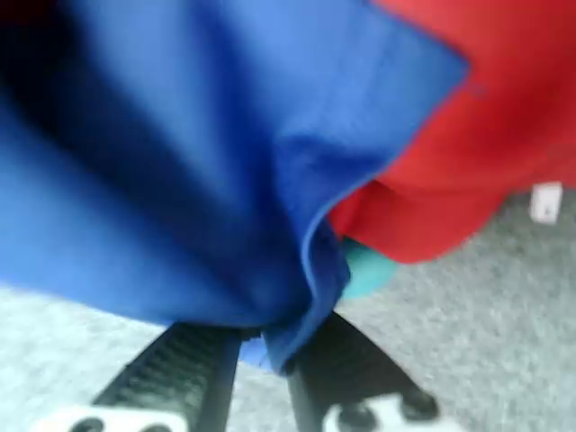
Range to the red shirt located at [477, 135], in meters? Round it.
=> Approximately 0.09 meters.
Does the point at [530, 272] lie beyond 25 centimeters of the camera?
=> no
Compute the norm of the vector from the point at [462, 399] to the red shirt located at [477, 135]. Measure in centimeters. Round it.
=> 13 centimeters
